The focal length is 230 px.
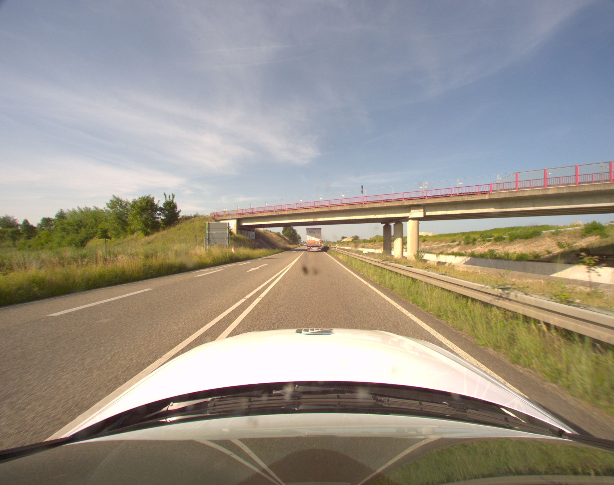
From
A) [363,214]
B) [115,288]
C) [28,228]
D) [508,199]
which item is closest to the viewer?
[115,288]

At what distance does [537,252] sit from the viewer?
43885 mm

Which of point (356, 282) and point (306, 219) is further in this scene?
point (306, 219)

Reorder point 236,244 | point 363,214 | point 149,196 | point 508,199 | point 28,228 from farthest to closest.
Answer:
1. point 28,228
2. point 149,196
3. point 236,244
4. point 363,214
5. point 508,199

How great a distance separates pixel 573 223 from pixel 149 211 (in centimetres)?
9121

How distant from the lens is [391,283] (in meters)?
7.67

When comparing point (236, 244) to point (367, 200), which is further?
point (236, 244)

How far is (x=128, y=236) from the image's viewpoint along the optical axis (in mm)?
45316

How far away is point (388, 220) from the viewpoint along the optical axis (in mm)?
34620

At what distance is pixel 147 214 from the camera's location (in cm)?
3991

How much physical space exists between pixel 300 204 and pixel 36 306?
30.7 metres

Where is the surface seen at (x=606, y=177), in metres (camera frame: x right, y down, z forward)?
(25.33, -5.38, 19.70)

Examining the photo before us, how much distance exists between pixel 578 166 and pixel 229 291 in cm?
3053

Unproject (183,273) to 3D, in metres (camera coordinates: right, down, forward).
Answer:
(-7.22, 1.79, 13.03)

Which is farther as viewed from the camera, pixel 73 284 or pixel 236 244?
pixel 236 244

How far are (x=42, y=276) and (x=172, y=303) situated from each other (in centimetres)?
528

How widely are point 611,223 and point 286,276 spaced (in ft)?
202

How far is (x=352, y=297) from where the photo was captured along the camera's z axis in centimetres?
640

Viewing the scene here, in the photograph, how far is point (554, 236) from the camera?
4633cm

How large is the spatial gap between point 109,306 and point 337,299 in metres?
5.81

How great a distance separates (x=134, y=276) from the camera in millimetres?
10518

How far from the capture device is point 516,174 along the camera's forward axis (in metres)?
22.7

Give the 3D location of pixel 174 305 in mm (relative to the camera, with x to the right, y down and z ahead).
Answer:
(-3458, 1604, 5825)
